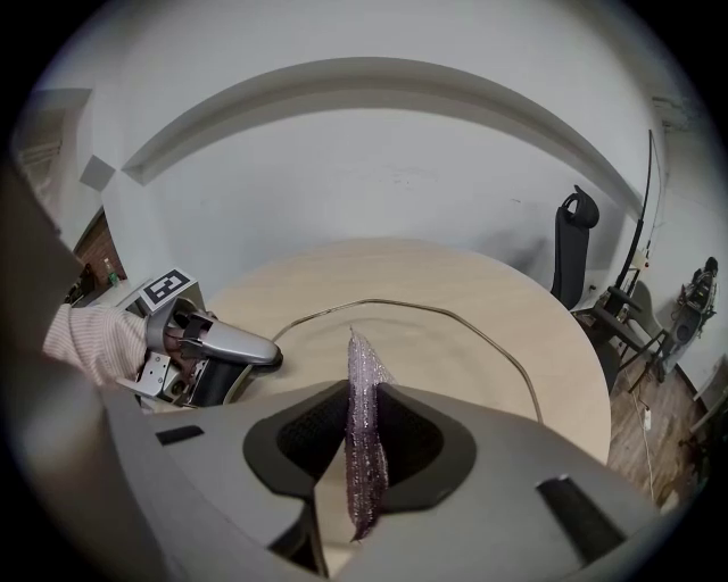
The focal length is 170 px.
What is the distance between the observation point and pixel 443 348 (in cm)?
25.7

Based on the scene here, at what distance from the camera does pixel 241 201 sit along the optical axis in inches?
26.99

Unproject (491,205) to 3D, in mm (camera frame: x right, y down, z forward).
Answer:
(668, -457, 727)

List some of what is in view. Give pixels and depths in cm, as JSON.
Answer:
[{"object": "purple glittery scrubber", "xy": [365, 408], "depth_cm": 9.8}]

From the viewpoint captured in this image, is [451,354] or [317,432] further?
[451,354]

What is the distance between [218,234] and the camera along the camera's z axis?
29.88 inches

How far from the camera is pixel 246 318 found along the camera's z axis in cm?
33.3

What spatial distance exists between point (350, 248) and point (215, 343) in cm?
60.1

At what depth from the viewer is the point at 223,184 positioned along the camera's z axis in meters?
0.627

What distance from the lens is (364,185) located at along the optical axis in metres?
0.694

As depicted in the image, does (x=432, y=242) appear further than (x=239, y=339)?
Yes

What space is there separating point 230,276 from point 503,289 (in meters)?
1.306

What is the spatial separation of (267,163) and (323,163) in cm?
26.1

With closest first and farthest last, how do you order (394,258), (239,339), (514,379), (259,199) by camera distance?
(239,339) → (514,379) → (394,258) → (259,199)

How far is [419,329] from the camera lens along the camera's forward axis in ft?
0.971

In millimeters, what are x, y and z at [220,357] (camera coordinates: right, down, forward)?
(-163, 74, 153)

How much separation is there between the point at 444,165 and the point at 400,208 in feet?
0.955

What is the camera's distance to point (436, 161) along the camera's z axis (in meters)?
0.634
